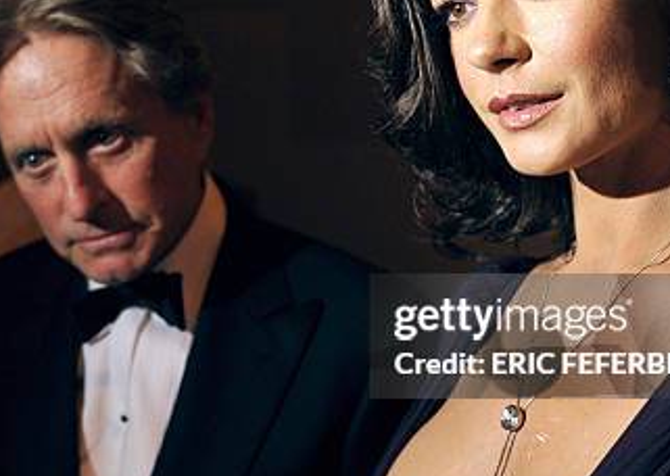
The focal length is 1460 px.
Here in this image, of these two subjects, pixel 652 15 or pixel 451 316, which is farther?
pixel 451 316

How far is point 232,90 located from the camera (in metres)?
1.73

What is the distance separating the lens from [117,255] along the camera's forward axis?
1.66 m

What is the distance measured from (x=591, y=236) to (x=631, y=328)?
10 centimetres

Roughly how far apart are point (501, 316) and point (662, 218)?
24 cm

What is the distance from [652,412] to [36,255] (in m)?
0.82

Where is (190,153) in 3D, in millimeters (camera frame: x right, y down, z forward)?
(-168, -98, 1691)

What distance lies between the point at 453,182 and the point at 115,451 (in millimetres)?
502

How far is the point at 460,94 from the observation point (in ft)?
4.84

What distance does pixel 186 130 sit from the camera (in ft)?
5.53

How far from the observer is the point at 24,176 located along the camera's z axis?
164cm

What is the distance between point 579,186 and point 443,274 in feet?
0.88

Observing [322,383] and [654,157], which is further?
[322,383]

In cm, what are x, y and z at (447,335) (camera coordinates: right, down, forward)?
(12, 10, 158)

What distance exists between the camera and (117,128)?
5.30ft

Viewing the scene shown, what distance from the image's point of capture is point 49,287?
1.75 meters

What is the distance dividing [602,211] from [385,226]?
36cm

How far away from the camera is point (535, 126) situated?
1.32 metres

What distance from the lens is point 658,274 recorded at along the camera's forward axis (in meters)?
1.38

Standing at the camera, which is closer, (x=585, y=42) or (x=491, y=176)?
(x=585, y=42)

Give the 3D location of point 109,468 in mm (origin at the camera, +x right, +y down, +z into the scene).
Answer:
(-258, 264, 1671)
